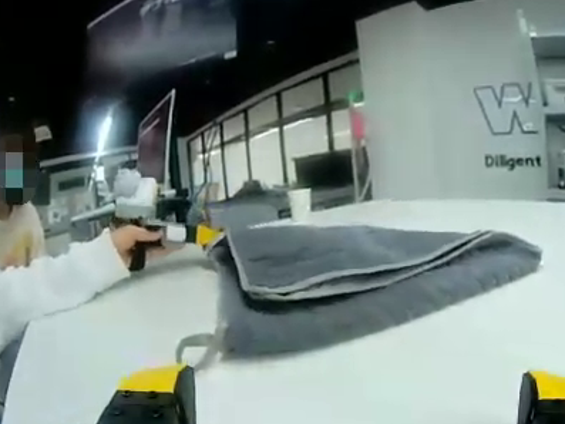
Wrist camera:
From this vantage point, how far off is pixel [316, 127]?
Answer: 4.2 m
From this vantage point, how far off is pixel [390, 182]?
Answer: 2.8 m
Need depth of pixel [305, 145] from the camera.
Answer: 4.4 m
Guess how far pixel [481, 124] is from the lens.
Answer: 2.1 m
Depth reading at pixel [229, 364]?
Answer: 0.2 m
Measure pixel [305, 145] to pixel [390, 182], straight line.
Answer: 1.9 m
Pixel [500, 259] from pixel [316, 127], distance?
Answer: 4.1 m
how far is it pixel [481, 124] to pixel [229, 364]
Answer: 2.8 m
